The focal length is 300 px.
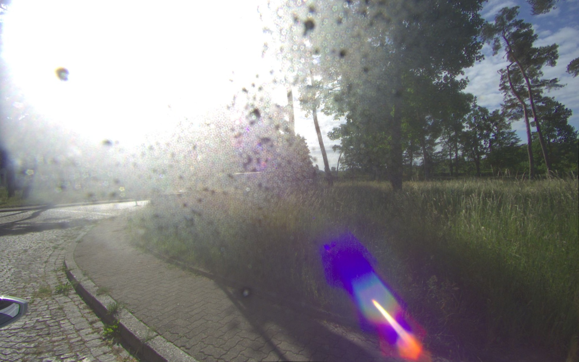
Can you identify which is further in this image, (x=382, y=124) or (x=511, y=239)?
(x=382, y=124)

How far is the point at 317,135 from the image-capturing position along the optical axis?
108ft

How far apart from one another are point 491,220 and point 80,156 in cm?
6318

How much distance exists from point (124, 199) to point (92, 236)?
746 inches

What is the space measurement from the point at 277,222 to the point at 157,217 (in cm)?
355

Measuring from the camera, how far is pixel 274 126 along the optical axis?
24194 millimetres

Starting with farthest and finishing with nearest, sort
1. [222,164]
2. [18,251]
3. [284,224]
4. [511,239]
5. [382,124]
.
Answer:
[222,164] → [382,124] → [18,251] → [284,224] → [511,239]

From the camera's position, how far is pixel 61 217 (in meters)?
13.7

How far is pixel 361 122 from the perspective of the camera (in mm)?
17134

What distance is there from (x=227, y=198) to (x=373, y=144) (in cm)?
1161

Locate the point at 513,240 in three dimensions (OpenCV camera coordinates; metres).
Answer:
(2.25, 0.52, 2.99)

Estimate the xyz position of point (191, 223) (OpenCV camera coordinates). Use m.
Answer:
(-1.97, 0.71, 5.92)

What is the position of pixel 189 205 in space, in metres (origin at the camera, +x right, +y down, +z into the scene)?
(-2.00, 0.37, 5.89)

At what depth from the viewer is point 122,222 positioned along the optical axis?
11.2 m

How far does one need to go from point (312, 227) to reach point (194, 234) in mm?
2630

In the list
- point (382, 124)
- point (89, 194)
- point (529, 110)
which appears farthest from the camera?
point (529, 110)

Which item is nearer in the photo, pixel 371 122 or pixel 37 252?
pixel 37 252

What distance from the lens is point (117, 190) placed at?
27261 mm

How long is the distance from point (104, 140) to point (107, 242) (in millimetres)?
50083

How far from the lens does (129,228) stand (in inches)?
351

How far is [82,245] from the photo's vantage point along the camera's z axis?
23.2 ft

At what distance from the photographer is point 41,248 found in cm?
725

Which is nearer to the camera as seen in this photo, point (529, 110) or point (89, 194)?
point (89, 194)
